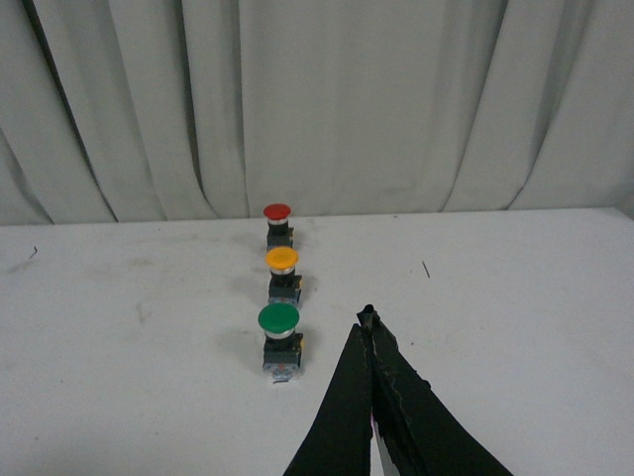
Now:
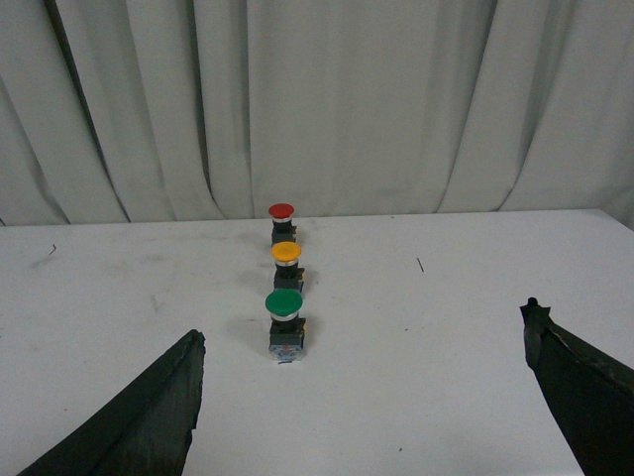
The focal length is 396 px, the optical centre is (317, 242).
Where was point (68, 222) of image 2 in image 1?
[52, 222]
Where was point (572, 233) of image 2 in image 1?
[586, 234]
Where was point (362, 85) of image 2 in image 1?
[364, 76]
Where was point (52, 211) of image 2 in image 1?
[33, 211]
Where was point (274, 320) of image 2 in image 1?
[269, 338]
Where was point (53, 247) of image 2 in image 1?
[35, 249]
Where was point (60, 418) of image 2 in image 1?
[31, 448]
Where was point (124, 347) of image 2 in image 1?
[105, 363]
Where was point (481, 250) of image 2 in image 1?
[491, 253]
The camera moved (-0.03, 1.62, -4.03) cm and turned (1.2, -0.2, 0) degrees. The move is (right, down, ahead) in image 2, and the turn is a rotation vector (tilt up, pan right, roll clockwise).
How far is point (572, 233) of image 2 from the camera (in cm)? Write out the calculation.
In image 1: (586, 234)
Lens distortion: small
Without the rotation = (586, 234) rotated by (-1.2, 0.2, 0) degrees = (588, 242)
Disparity in x = 588 - 572 = 16 px
Pixels from centre = 588 - 317 = 271 px
Depth = (focal length * move right - pixels from centre * move ahead) / disparity = (396 * (-0.03) - 271 * (-4.03)) / 16 = (-11.88 - (-1092.13)) / 16 = 1080.25 / 16 = 67.5 cm
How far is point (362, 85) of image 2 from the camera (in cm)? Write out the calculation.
In image 1: (364, 76)
Lens distortion: small
Without the rotation = (364, 76) rotated by (-1.2, 0.2, 0) degrees = (365, 86)
Disparity in x = 365 - 362 = 3 px, too small to triangulate
Depth by eye ≈ 58.8 cm
